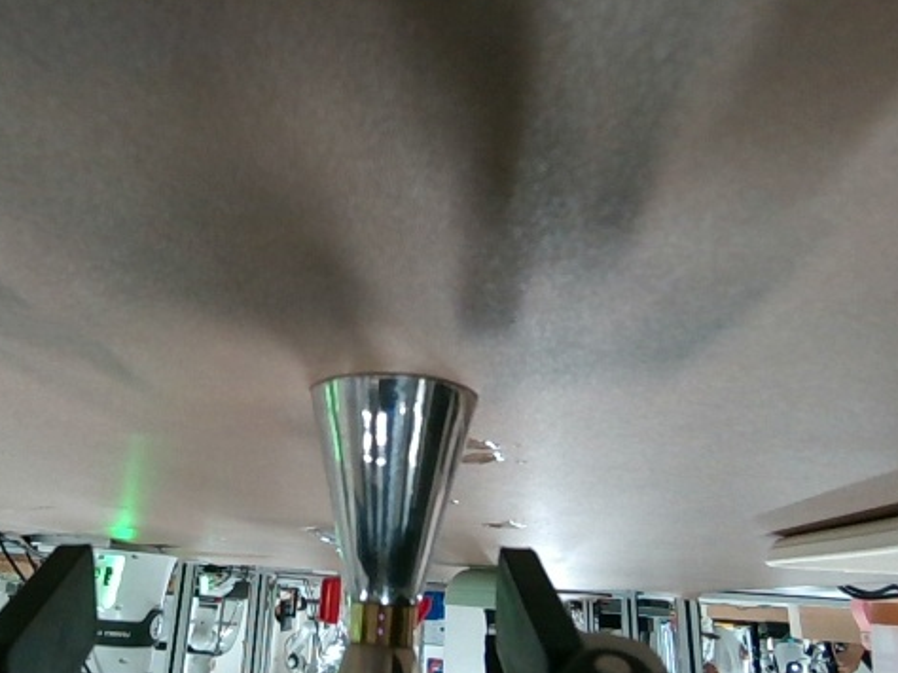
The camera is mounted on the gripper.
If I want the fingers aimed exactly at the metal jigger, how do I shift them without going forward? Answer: It needs 2 centimeters right and 4 centimeters up.
